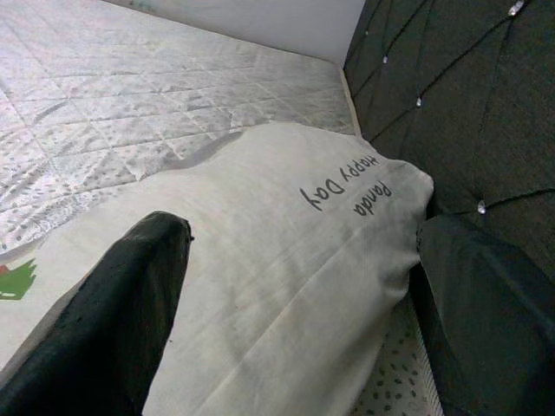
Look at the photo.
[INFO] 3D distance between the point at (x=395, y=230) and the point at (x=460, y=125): 19.5 centimeters
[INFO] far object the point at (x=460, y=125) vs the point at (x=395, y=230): The point at (x=460, y=125)
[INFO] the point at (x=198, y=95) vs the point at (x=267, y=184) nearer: The point at (x=267, y=184)
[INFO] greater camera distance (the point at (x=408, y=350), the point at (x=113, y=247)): The point at (x=408, y=350)
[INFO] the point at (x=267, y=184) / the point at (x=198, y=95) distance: 54.6 centimeters
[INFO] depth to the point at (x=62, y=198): 49.9 centimeters
